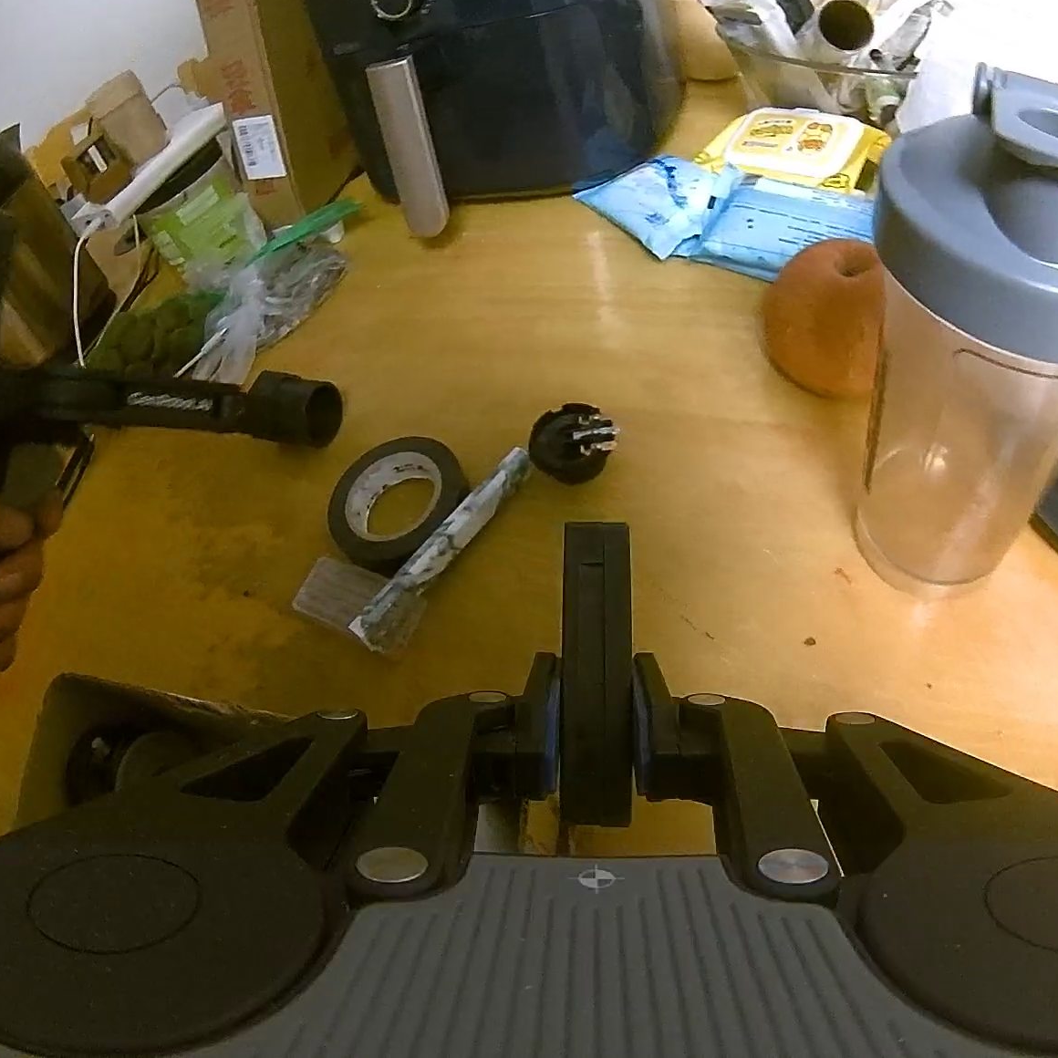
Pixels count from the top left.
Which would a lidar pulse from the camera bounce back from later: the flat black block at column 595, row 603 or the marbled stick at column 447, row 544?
the marbled stick
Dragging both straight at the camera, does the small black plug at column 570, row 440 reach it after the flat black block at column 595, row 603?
yes
